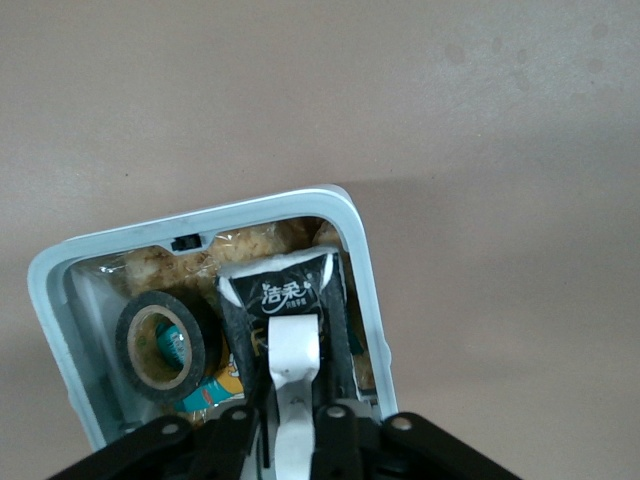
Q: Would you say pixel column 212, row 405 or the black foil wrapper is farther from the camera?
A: Pixel column 212, row 405
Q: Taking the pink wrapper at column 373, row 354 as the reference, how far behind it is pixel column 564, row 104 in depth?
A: I can't spot any pink wrapper.
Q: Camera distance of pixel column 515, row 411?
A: Approx. 29.5cm
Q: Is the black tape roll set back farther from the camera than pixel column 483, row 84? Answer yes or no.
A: No
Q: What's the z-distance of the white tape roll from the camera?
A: I can't spot any white tape roll.
